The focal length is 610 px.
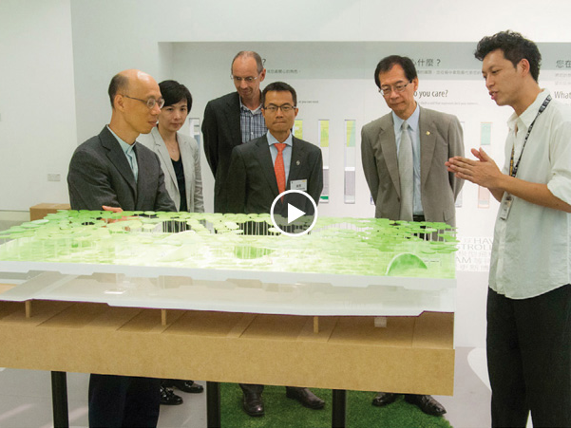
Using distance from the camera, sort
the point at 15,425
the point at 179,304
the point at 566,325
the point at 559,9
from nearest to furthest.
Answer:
the point at 179,304, the point at 566,325, the point at 15,425, the point at 559,9

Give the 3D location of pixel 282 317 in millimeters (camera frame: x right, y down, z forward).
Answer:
(-10, 380, 2221)

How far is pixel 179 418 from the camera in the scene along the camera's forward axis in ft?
11.3

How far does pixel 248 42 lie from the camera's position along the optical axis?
4.50m

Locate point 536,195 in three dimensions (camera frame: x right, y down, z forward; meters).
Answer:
(0.99, -0.07, 2.38)

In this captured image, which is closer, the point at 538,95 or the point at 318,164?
the point at 538,95

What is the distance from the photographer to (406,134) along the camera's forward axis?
3.42 metres

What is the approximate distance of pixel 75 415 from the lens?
3505 millimetres

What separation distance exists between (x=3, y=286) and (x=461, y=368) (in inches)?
118

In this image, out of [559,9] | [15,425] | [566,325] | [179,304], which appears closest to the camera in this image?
[179,304]

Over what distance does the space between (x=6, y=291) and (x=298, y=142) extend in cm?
185

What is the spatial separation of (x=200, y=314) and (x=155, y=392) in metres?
0.85

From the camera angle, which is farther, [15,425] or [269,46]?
[269,46]

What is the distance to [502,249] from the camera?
102 inches

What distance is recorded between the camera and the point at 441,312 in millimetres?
2179

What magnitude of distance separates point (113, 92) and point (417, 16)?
2287 mm

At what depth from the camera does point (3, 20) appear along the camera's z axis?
917 cm

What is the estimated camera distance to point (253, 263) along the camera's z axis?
6.91 feet

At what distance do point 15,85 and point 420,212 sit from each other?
8077 millimetres

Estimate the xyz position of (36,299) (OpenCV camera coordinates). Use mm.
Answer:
(-942, 324, 2303)

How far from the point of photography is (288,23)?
431 centimetres

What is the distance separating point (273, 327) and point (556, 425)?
1296 millimetres

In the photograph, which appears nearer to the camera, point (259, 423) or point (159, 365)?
point (159, 365)
